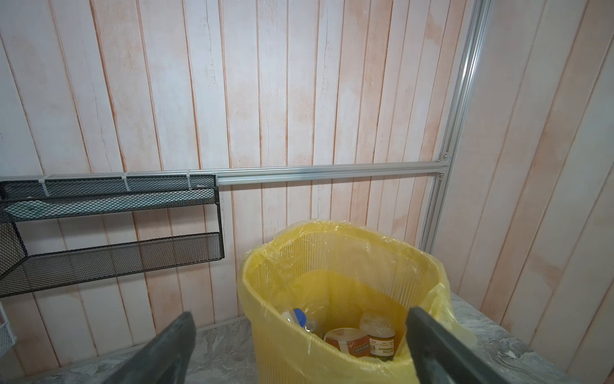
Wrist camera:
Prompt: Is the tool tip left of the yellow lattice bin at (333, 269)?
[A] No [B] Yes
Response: B

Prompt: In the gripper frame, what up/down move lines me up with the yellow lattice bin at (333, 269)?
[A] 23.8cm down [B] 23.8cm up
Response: A

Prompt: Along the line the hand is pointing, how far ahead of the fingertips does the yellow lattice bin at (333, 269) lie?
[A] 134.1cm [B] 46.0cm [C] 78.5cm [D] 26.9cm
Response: D

